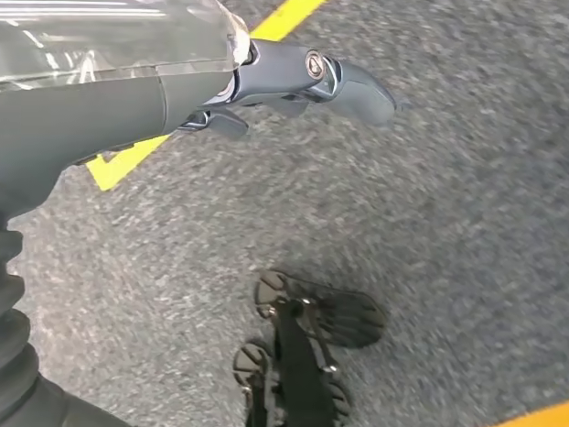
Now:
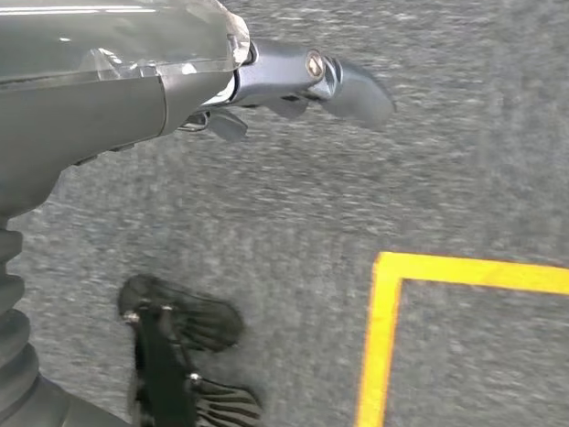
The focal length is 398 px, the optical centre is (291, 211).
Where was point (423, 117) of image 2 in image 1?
[547, 59]
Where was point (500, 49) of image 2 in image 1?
out of view
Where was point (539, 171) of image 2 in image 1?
out of view
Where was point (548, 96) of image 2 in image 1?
out of view
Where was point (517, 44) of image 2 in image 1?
out of view
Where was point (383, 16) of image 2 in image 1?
out of view
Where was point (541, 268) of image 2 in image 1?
out of view
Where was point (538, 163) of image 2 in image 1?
out of view
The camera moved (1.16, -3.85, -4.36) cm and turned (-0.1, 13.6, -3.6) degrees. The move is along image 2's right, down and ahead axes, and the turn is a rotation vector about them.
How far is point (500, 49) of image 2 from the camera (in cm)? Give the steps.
In image 1: out of view, so can't triangulate
Estimated depth ≈ 63.8 cm
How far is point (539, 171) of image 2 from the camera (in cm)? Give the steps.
In image 1: out of view, so can't triangulate
Estimated depth ≈ 64.0 cm
